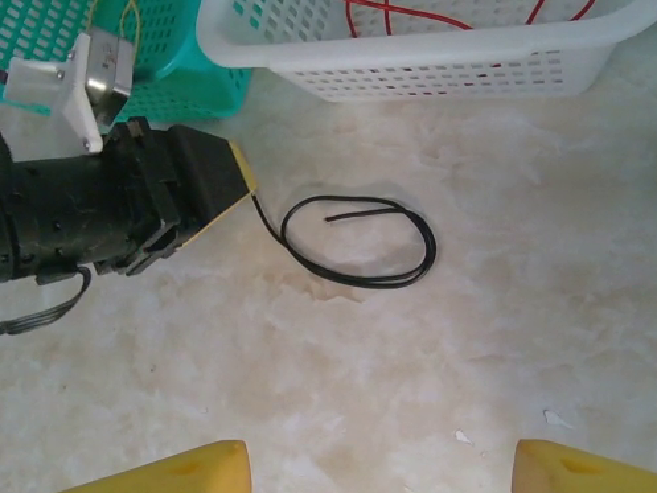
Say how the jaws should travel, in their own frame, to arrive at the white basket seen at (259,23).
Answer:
7.8 cm left, then 7.1 cm up, then 31.2 cm forward
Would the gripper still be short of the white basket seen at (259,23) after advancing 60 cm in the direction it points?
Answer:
Nope
